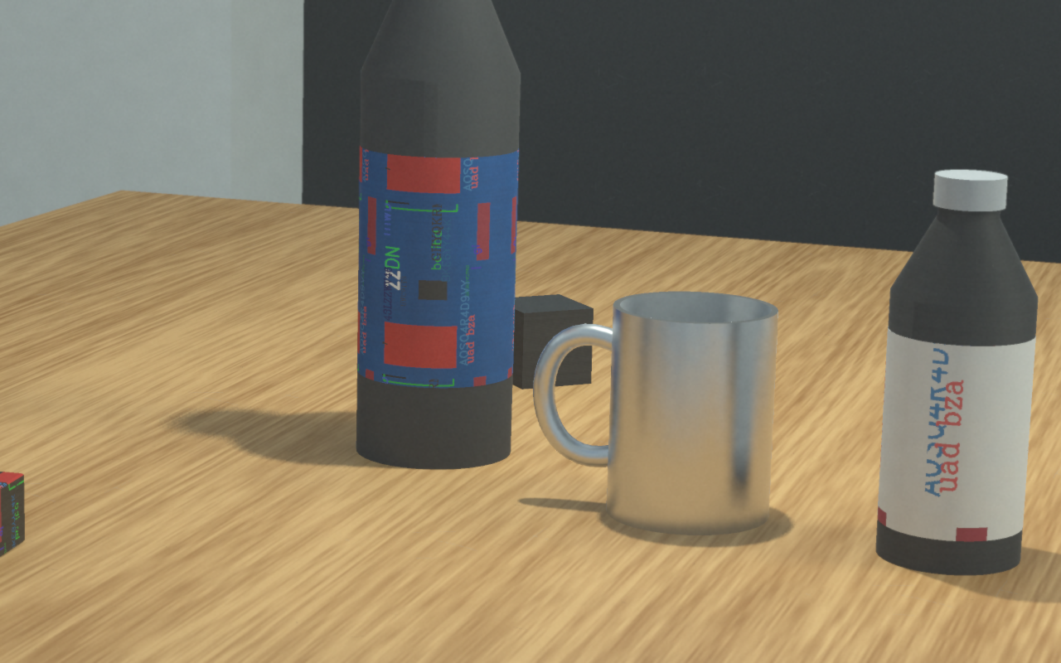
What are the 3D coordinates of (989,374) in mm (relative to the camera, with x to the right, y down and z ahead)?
(190, 18, 1074)

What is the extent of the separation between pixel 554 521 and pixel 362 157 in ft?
0.675

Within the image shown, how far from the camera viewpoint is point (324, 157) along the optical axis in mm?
4215

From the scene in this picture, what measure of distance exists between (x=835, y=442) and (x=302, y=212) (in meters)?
0.750

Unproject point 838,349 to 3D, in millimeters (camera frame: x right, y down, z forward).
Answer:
(182, 11, 1532)

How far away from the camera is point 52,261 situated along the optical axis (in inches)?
68.60

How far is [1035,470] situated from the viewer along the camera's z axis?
4.155 feet

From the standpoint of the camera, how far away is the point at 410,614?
1.020 m

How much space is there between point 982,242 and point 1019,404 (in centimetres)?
7.0

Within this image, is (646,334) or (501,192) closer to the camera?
(646,334)

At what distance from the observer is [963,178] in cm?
107.6

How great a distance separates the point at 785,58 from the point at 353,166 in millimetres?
792

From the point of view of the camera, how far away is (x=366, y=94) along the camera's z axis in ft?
4.009

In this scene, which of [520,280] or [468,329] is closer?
[468,329]

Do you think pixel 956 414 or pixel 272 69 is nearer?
pixel 956 414

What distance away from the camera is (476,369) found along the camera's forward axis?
4.045ft

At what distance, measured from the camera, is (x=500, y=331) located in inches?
48.83

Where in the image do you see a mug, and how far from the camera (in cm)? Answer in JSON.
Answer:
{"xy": [678, 410], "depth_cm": 112.9}
